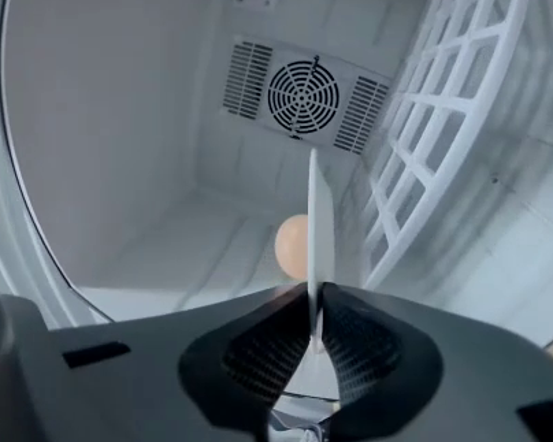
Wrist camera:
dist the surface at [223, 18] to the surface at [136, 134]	16.0cm
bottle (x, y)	No bottle in this image
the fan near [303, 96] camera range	19.4cm
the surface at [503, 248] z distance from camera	13.8cm
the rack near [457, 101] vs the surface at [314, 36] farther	The surface at [314, 36]
